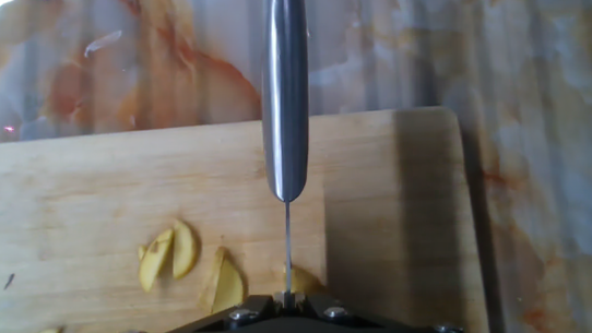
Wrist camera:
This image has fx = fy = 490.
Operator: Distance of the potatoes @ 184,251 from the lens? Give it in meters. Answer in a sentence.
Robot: The camera sees the potatoes @ 184,251 at a depth of 0.307 meters.
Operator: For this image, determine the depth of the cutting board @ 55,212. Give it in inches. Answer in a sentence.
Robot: Measured from the camera, the cutting board @ 55,212 is 12.5 inches away.
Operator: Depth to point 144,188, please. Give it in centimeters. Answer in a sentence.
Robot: The range from the camera to point 144,188 is 31.8 centimeters.
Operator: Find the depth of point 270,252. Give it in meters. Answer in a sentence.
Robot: The range from the camera to point 270,252 is 0.310 meters.
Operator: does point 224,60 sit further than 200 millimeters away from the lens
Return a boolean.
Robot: True
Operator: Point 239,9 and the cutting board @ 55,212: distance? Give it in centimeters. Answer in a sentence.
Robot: Going straight from point 239,9 to the cutting board @ 55,212 covers 18.6 centimeters.
